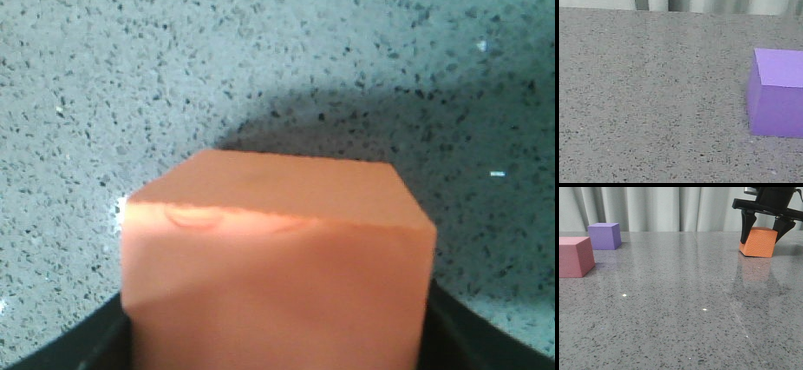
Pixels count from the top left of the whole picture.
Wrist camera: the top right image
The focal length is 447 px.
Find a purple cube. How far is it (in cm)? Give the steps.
Location: (788, 92)
Endpoints: (786, 136), (792, 50)
Apparent size = √((792 − 786)² + (136 − 50)²) = 86 px
Physical size ≈ 8.2 cm
Distance = focal length × physical size / apparent size = 447 × 8.2 / 86 = 42.6 cm
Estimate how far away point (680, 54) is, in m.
0.528
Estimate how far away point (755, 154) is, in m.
0.403
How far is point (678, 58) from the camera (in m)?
0.521
